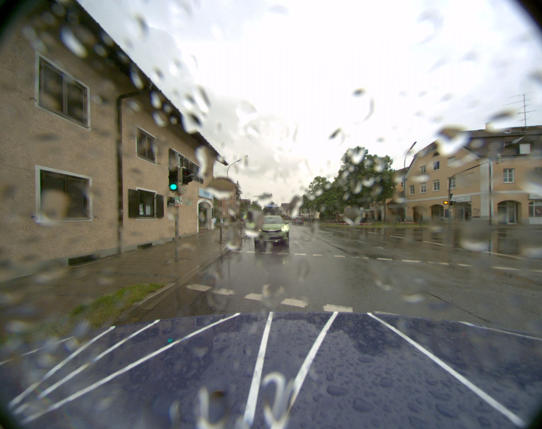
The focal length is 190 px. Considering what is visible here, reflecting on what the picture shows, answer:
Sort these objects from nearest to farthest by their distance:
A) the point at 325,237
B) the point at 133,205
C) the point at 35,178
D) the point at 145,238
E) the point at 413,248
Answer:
the point at 35,178 < the point at 133,205 < the point at 145,238 < the point at 325,237 < the point at 413,248

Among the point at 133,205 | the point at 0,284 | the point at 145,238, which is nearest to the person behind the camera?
the point at 0,284

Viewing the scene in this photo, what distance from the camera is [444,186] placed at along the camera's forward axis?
1077 inches

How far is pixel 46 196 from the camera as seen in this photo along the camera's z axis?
16.4ft

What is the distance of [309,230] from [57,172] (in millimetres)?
17603

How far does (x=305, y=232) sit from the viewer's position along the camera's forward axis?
1750cm

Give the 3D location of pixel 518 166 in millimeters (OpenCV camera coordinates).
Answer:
(28235, -5685, 21846)

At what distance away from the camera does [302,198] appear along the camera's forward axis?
7143cm

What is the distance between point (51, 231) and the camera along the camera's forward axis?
506 cm

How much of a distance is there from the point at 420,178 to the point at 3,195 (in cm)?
4133

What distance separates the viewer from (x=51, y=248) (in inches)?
200

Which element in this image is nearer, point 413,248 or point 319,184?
point 413,248

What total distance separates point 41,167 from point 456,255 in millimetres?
37496

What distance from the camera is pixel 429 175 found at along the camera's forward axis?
29.7m

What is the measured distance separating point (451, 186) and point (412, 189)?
22.9 ft

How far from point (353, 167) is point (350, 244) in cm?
2656

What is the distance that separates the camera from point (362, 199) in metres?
32.8

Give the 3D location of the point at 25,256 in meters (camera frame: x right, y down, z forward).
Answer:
(-5.89, 0.94, 4.55)

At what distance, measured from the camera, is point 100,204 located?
645 cm

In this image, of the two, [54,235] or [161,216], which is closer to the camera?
[54,235]

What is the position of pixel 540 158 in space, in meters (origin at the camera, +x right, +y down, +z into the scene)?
(30.33, -6.60, 21.50)

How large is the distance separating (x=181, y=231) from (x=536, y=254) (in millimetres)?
37182
